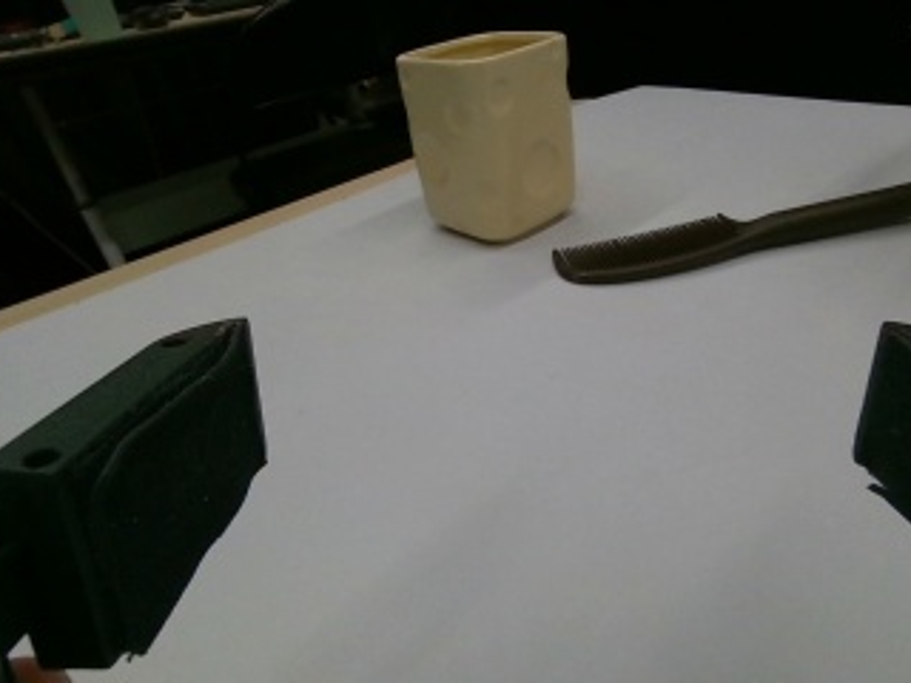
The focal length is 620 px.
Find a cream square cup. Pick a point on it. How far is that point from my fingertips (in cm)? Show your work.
Where the fingertips would meet: at (571, 377), depth ≈ 11.2 cm
Cream square cup: at (482, 81), depth ≈ 33.2 cm
Forward = object depth - fingertip depth = 33.2 - 11.2 = 22.0 cm
Right of the fingertips ≈ -2.7 cm
Down from the fingertips ≈ -14.7 cm
Total distance = √(forward² + right² + down²) = √(22.0² + (-2.7)² + (-14.7)²) = 26.6 cm
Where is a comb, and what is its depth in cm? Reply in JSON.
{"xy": [681, 249], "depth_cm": 33.9}
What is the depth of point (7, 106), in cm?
131.0
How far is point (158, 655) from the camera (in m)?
0.18
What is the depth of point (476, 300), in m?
0.34
